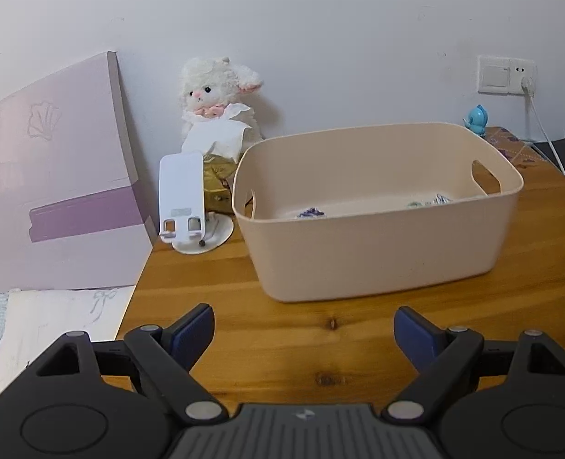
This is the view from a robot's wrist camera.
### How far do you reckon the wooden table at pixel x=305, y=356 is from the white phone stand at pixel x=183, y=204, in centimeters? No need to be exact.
25 cm.

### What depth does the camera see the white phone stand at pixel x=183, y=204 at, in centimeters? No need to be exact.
44 cm.

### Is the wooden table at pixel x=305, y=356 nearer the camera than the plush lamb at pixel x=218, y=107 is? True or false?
True.

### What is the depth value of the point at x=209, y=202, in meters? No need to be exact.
0.53 m.

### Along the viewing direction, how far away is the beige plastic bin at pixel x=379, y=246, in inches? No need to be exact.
12 in.

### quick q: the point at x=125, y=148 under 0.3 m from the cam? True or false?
False.

